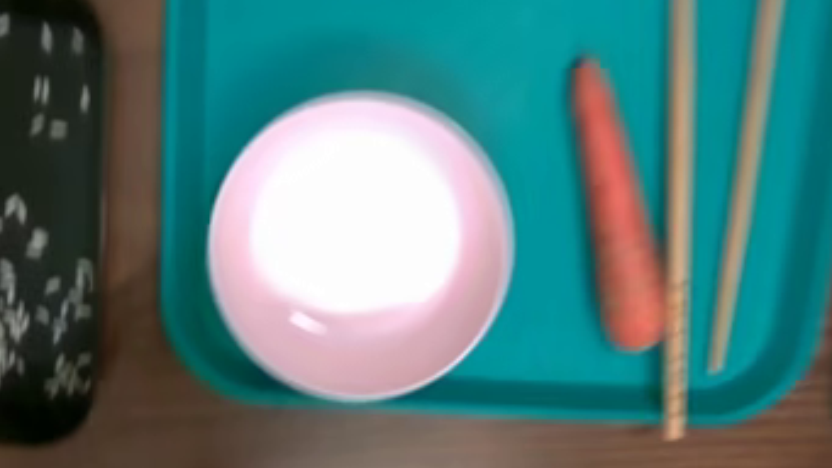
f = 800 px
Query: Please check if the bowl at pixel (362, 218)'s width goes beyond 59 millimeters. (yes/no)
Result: Yes
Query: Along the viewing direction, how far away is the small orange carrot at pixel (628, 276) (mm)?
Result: 344 millimeters
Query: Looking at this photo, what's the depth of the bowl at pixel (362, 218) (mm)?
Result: 343 millimeters
